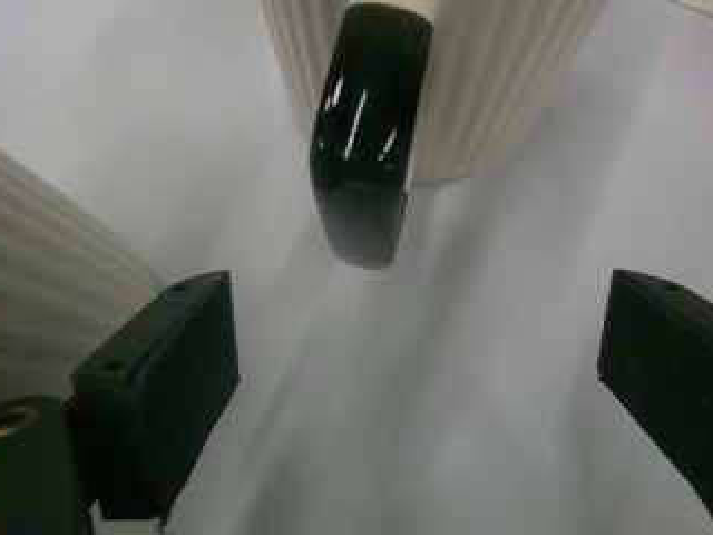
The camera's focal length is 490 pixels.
Pixel 270,302 lies at roughly fourteen centimetres from the camera.
The 3D distance between pixel 183,206 and pixel 34,130 comes to six centimetres.
Seen from the camera, of pixel 34,130 and pixel 486,422 the further one is pixel 34,130.
Pixel 183,206 has a depth from the camera of fifteen centimetres.
From the lens, pixel 698,259 is about fourteen centimetres away.
The camera sees pixel 562,469 at a depth of thirteen centimetres.
